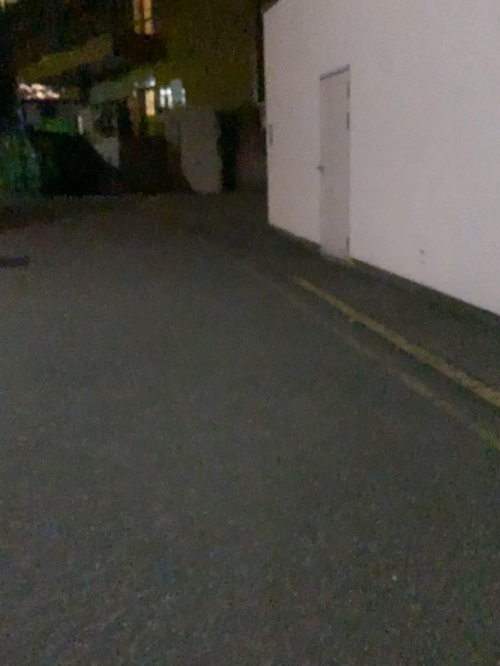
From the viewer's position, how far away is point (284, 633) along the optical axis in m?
2.23

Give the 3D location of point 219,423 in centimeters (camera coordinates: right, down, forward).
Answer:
(-16, 47, 392)

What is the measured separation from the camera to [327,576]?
2.53m

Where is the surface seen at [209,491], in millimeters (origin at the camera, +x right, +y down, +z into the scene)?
(-171, 663, 3166)

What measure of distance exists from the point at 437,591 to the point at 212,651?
30.5 inches

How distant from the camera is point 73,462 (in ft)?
11.4

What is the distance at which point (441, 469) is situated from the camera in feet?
11.1

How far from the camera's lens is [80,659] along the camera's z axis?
2117 millimetres

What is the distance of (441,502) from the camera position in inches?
121

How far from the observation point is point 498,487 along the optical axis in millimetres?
3200

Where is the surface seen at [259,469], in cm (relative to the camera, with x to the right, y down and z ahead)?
(4, 61, 337)

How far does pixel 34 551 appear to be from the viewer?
269 centimetres

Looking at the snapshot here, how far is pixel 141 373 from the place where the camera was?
4731mm
